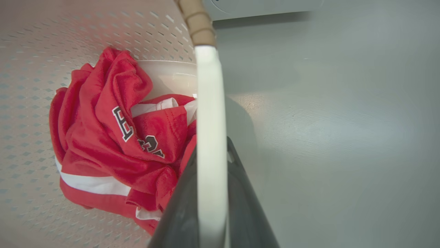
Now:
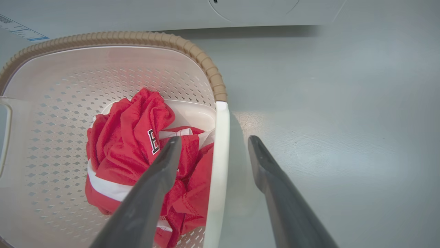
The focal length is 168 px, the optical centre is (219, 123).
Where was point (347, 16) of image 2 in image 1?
out of view
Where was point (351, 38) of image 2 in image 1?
out of view
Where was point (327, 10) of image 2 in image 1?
out of view
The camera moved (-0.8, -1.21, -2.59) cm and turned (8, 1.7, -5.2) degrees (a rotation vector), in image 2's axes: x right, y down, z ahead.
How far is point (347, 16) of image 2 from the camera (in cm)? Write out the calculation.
Match in image 1: out of view, so can't triangulate
Depth ≈ 24.5 cm
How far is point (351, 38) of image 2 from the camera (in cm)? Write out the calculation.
Match in image 1: out of view, so can't triangulate
Depth ≈ 24.6 cm
